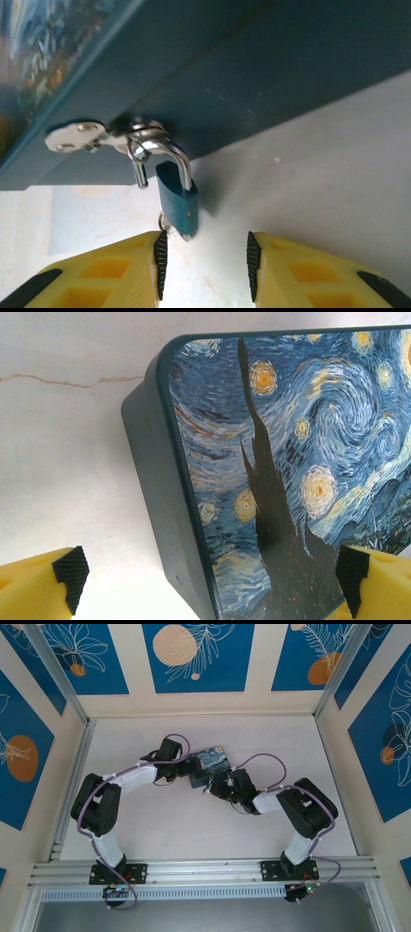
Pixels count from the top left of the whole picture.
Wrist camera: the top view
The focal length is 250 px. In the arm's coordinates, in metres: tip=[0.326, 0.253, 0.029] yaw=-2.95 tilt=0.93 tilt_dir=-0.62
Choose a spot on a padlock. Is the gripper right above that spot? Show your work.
Padlock: at (177, 200)
Spot straight below the gripper: (236, 238)
Gap right in the image ≈ -0.011 m
Gap up in the image ≈ 0.015 m
Image right, in the arm's axes = (cos(yaw), sin(yaw)) = (cos(-2.95), sin(-2.95)) = (-0.982, -0.190)
Image up, in the arm's axes = (-sin(yaw), cos(yaw)) = (0.190, -0.982)
Move = gap right × image right + gap up × image up = -0.011 × (-0.982, -0.190) + 0.015 × (0.190, -0.982) = (0.014, -0.013) m
New position = tip + move = (0.326, 0.253) + (0.014, -0.013) = (0.340, 0.240) m
Length of the move = √(0.014² + (-0.013)²) = 0.019 m
Lined up (within 0.02 m)? 0.019 < 0.02, so yes
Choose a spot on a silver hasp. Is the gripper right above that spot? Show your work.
Silver hasp: at (106, 136)
Spot straight below the gripper: (236, 238)
Gap right in the image ≈ -0.006 m
Gap up in the image ≈ 0.036 m
Image right, in the arm's axes = (cos(yaw), sin(yaw)) = (cos(-2.95), sin(-2.95)) = (-0.982, -0.190)
Image up, in the arm's axes = (-sin(yaw), cos(yaw)) = (0.190, -0.982)
Move = gap right × image right + gap up × image up = -0.006 × (-0.982, -0.190) + 0.036 × (0.190, -0.982) = (0.013, -0.034) m
New position = tip + move = (0.326, 0.253) + (0.013, -0.034) = (0.339, 0.219) m
Length of the move = √(0.013² + (-0.034)²) = 0.036 m
Lined up (within 0.02 m)? 0.036 ≥ 0.02, so no
